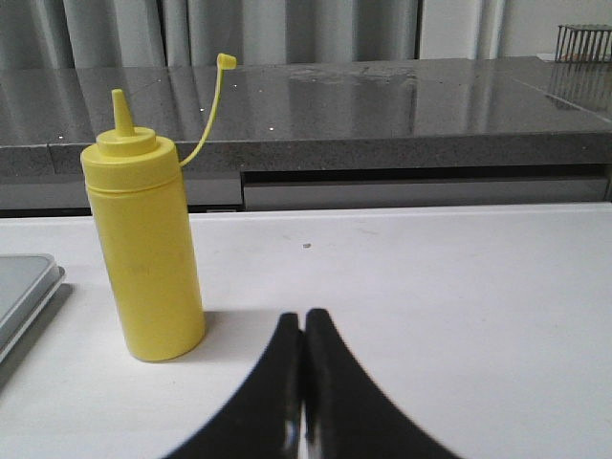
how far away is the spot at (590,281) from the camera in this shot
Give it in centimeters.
about 44.6 cm

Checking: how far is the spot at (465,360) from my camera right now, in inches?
about 14.2 in

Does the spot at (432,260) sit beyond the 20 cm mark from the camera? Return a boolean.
true

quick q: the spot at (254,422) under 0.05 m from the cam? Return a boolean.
false

